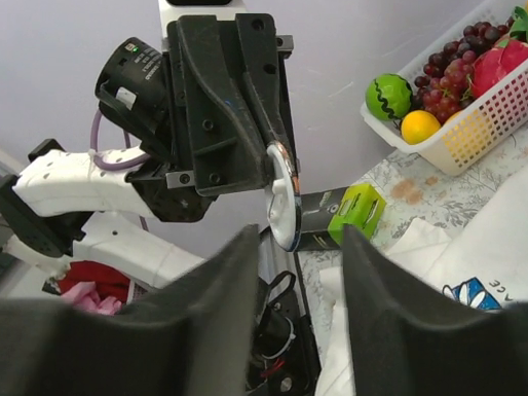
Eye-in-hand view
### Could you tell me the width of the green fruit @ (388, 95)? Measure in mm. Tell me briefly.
The breadth of the green fruit @ (388, 95) is about 76mm.

